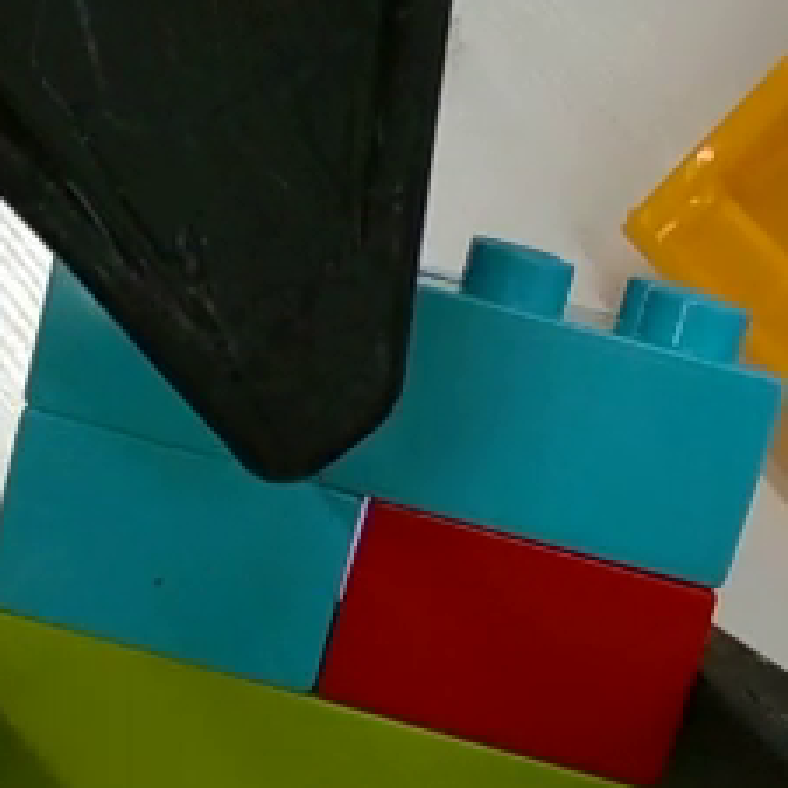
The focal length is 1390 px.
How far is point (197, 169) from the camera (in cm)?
9.3
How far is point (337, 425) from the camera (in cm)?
10.3
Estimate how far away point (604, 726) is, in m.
0.124
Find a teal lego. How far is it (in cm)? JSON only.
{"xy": [134, 544], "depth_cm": 12.6}
